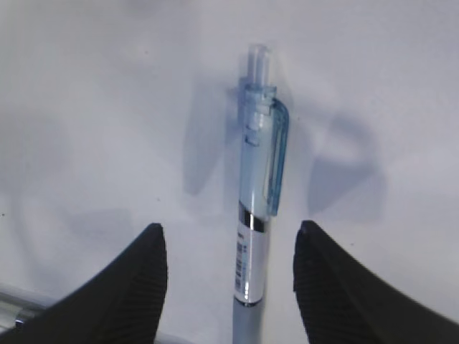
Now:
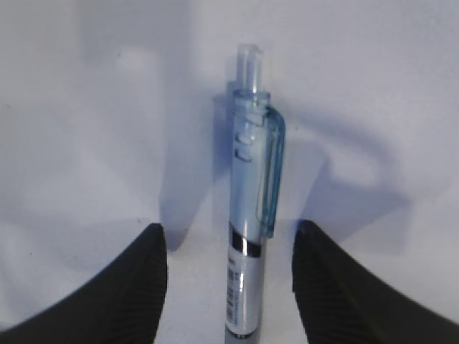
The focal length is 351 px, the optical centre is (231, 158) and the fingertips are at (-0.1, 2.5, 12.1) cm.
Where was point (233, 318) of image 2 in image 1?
[241, 287]
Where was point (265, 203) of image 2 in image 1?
[271, 184]
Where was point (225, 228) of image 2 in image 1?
[234, 206]
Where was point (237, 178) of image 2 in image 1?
[246, 160]
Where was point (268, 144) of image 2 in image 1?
[274, 131]
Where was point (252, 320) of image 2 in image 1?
[258, 290]
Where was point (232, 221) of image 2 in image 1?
[241, 199]
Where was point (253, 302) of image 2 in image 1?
[259, 273]
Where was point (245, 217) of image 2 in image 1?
[253, 195]
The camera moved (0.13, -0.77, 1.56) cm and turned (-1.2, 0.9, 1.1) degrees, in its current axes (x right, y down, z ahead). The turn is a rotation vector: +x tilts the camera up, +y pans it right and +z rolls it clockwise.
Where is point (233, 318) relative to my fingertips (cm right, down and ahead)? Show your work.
Match in image 1: (241, 287)
Lens distortion: small
Corrected for the turn = (241, 287) rotated by (1.2, -0.9, -1.1) degrees = (238, 279)
Parallax in y = 279 - 318 = -39 px
Pixels from centre = 279 - 158 = 121 px
Depth = (focal length * move down - pixels from centre * move ahead) / parallax = (351 * (-0.77) - 121 * 1.56) / (-39) = (-270.27 - 188.76) / (-39) = -459.03 / (-39) = 11.8 cm
Right of the camera = (x - centre x) * depth / focal length = (233 - 231) * 11.8 / 351 = 0.1 cm
Down from the camera = (y - centre y) * depth / focal length = (318 - 158) * 11.8 / 351 = 5.4 cm
Offset = (right, down, depth) - fingertips = (0.1, 5.4, 11.8) - (-0.1, 2.5, 12.1) = (0.2, 2.9, -0.3) cm
Would the fingertips close on that exact spot? no
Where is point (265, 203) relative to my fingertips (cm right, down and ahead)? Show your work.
Match in image 1: (271, 184)
Lens distortion: small
Corrected for the turn = (271, 184) rotated by (1.2, -0.9, -1.1) degrees = (266, 176)
Parallax in y = 176 - 203 = -27 px
Pixels from centre = 176 - 158 = 18 px
Depth = (focal length * move down - pixels from centre * move ahead) / parallax = (351 * (-0.77) - 18 * 1.56) / (-27) = (-270.27 - 28.08) / (-27) = -298.35 / (-27) = 11.1 cm
Right of the camera = (x - centre x) * depth / focal length = (265 - 231) * 11.1 / 351 = 1.1 cm
Down from the camera = (y - centre y) * depth / focal length = (203 - 158) * 11.1 / 351 = 1.4 cm
Offset = (right, down, depth) - fingertips = (1.1, 1.4, 11.1) - (-0.1, 2.5, 12.1) = (1.2, -1.1, -1.0) cm
Would the fingertips close on that exact spot? maybe
